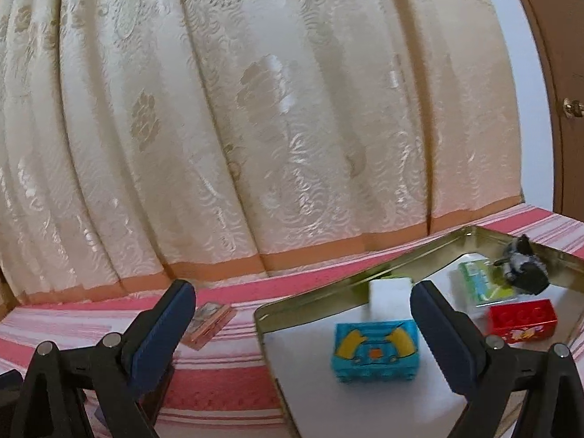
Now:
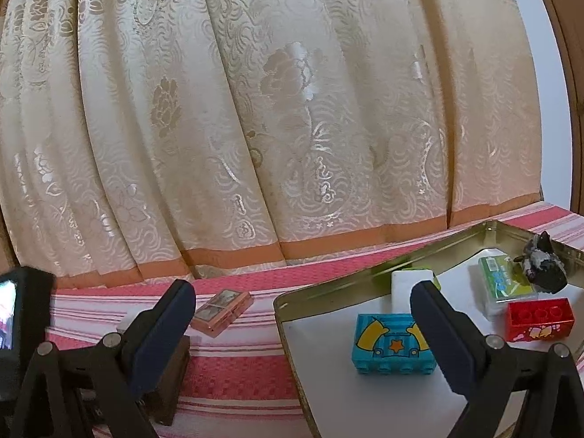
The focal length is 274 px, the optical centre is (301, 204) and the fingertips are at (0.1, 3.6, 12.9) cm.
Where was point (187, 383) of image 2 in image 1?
[171, 395]
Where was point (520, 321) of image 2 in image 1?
[501, 324]
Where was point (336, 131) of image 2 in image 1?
[313, 142]
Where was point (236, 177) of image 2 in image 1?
[215, 191]
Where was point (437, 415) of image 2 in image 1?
[420, 419]
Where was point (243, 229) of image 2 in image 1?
[223, 242]
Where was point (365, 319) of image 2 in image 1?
[343, 328]
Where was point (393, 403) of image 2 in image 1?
[374, 409]
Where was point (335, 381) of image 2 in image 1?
[316, 390]
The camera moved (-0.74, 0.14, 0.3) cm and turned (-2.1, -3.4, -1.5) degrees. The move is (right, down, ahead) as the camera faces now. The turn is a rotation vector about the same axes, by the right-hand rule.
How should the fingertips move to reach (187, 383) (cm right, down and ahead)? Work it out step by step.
In image 1: (171, 395)
Lens distortion: too large to triangulate
Depth ~ 19.3 cm
Right of the camera ~ -10.4 cm
Down from the camera ~ 16.2 cm
Offset = (right, down, depth) - fingertips = (-10.4, 16.2, 19.3) - (0.1, 3.6, 12.9) = (-10.5, 12.6, 6.4) cm
Between the fingers? no
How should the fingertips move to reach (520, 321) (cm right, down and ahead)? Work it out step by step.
In image 1: (501, 324)
Lens distortion: too large to triangulate
Depth ~ 15.1 cm
Right of the camera ~ 17.5 cm
Down from the camera ~ 9.3 cm
Offset = (right, down, depth) - fingertips = (17.5, 9.3, 15.1) - (0.1, 3.6, 12.9) = (17.4, 5.7, 2.2) cm
Between the fingers? no
